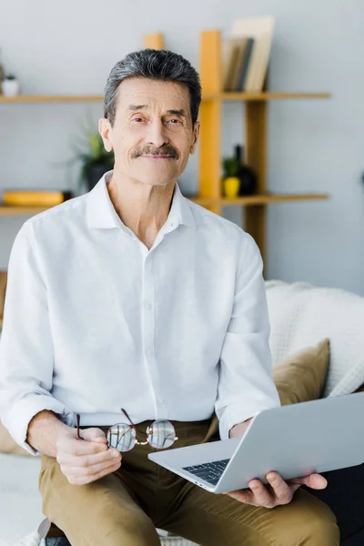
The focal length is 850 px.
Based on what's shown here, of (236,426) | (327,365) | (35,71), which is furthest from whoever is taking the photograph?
(35,71)

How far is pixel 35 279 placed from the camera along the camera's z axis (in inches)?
64.1

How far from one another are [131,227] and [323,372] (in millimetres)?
668

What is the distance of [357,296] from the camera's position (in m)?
2.29

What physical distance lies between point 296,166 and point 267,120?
0.31 meters

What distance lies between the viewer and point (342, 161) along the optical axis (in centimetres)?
450

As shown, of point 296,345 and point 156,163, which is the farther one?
point 296,345

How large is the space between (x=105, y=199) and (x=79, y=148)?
7.59ft

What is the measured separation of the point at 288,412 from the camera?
1.24 metres

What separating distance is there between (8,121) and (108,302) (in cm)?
239

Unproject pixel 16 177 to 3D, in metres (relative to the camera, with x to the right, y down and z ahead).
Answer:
(-0.75, -0.43, 3.89)

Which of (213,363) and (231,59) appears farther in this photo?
(231,59)

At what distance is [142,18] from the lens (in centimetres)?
400

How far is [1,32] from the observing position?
12.4 feet

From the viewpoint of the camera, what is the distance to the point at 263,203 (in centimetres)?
428

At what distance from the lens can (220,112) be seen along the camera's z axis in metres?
3.80

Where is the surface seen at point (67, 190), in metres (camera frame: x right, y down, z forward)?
(-0.52, -0.38, 3.91)

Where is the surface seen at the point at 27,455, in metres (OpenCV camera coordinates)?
(-0.40, 0.47, 2.21)

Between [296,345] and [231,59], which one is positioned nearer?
[296,345]

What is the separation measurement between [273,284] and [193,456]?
1200mm

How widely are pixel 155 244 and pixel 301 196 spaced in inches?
101

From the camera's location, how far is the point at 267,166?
14.4ft

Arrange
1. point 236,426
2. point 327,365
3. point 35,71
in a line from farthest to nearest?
1. point 35,71
2. point 327,365
3. point 236,426
